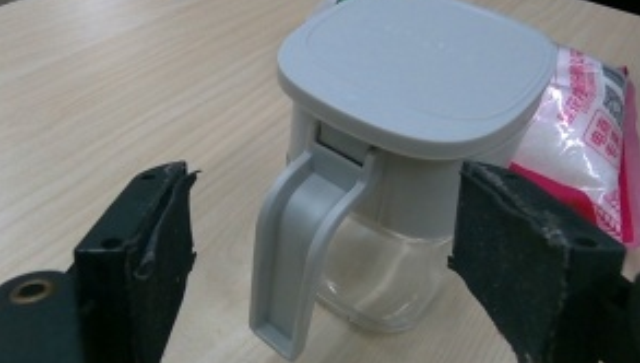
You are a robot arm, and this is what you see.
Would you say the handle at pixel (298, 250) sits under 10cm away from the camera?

no

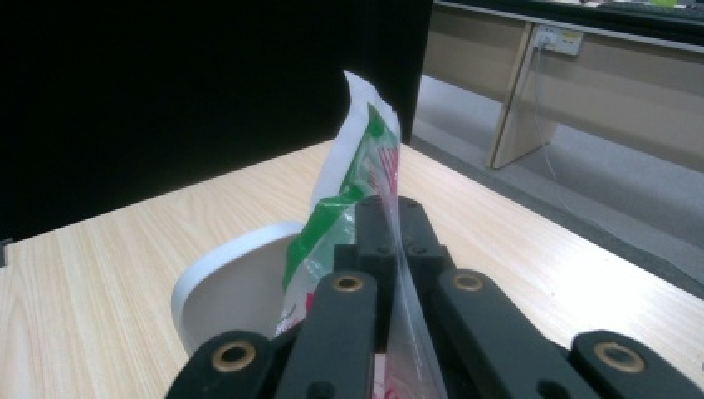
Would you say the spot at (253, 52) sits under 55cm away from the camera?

no

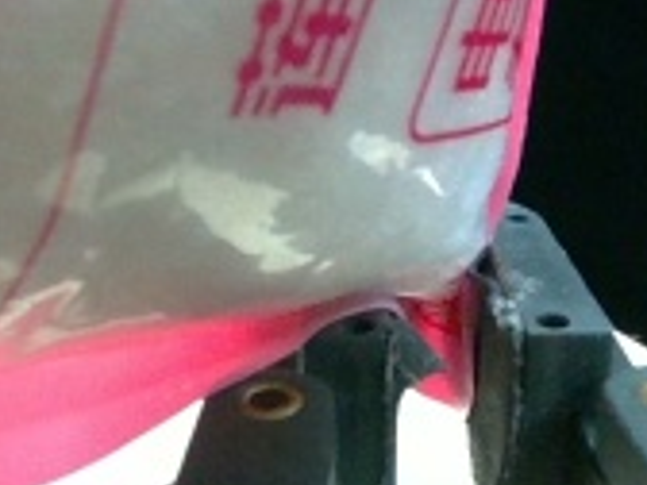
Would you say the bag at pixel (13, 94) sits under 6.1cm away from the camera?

yes

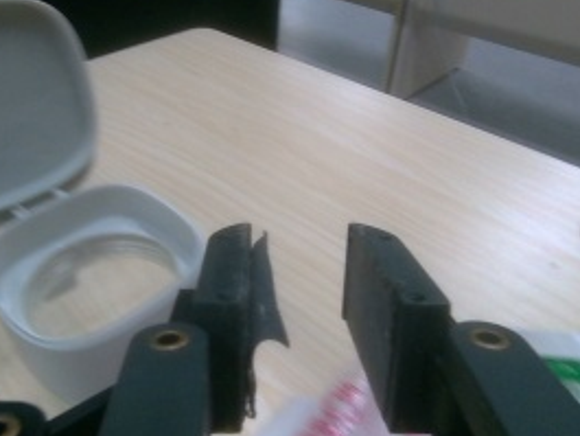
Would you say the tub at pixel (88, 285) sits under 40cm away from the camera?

yes

